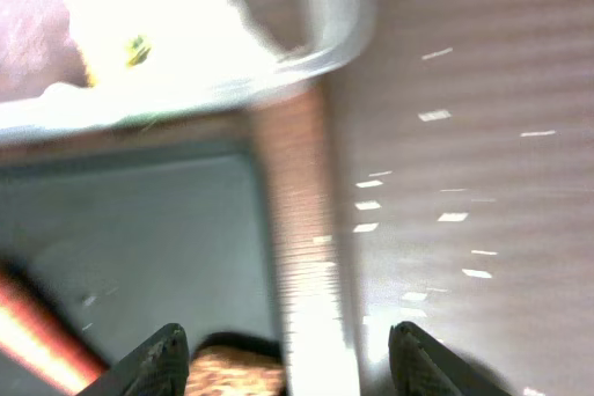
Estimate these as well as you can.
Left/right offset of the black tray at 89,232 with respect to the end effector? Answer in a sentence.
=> The left/right gap between the gripper fingers and the black tray at 89,232 measures 5.1 in left.
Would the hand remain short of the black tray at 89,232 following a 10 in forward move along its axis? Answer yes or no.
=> no
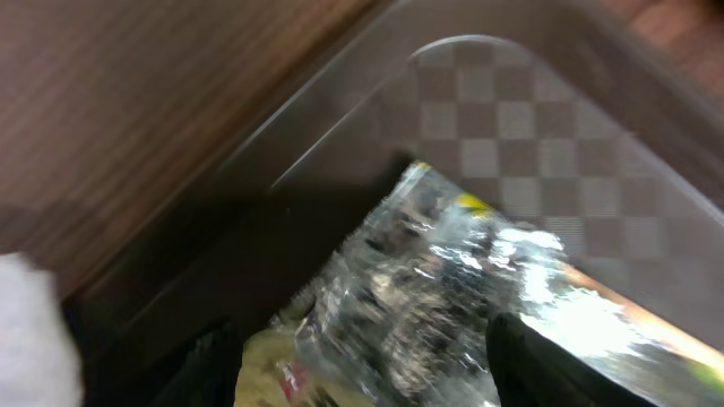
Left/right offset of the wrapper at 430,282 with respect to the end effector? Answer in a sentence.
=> The left/right gap between the gripper fingers and the wrapper at 430,282 measures 0.8 in right.
